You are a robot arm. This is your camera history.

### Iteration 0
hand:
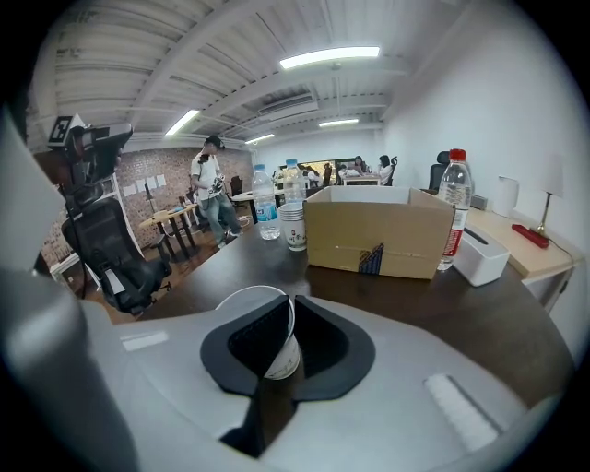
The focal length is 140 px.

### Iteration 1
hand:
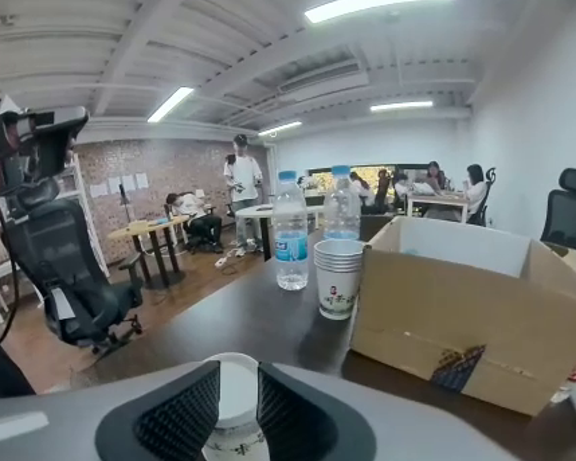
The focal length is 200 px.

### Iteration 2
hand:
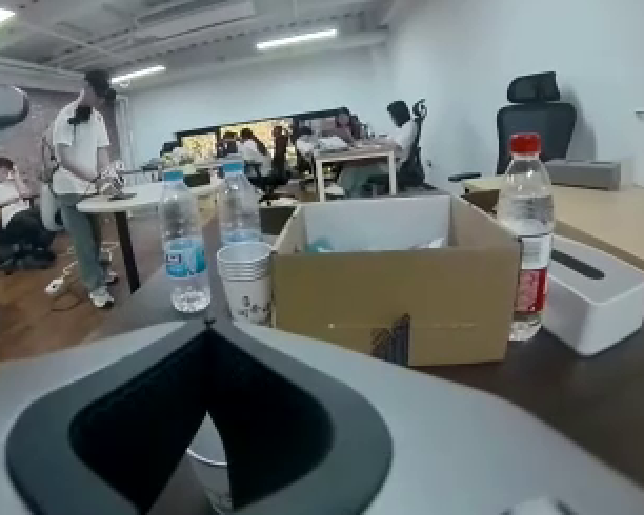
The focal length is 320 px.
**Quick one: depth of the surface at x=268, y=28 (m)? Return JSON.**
{"estimate_m": 3.87}

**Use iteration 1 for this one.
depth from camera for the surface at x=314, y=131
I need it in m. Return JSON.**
{"estimate_m": 5.00}

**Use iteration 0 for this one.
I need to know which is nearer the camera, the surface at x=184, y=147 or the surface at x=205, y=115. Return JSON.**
{"estimate": "surface at x=205, y=115"}

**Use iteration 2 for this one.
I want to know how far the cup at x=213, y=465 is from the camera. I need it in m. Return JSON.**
{"estimate_m": 0.24}

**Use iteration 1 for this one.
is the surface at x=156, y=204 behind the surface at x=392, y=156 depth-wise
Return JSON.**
{"estimate": false}

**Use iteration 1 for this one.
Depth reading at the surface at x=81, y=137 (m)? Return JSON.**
{"estimate_m": 2.19}

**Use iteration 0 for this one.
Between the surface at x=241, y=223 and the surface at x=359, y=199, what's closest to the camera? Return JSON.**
{"estimate": "surface at x=359, y=199"}

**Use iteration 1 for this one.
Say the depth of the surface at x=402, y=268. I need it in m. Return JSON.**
{"estimate_m": 0.18}

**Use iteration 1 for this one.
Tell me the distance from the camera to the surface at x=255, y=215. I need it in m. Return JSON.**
{"estimate_m": 1.70}

